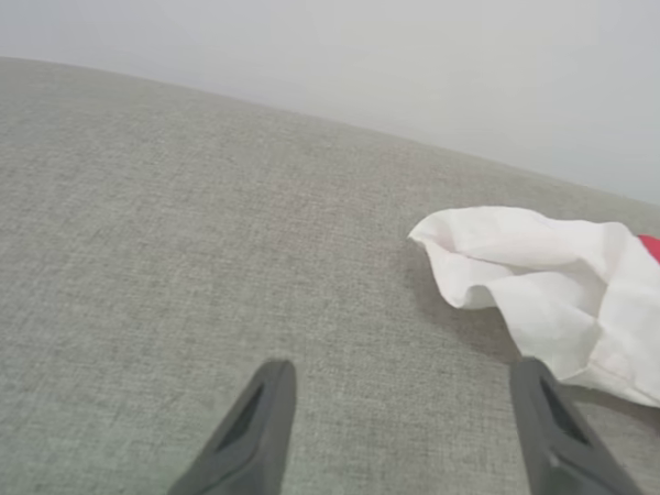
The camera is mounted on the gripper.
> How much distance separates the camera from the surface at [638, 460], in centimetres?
16.2 centimetres
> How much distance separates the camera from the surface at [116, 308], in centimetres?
19.2 centimetres
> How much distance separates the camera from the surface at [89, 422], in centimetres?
15.6 centimetres
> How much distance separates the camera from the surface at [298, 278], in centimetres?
21.6 centimetres
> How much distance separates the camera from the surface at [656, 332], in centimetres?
16.4 centimetres
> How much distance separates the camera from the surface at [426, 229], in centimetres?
21.6 centimetres
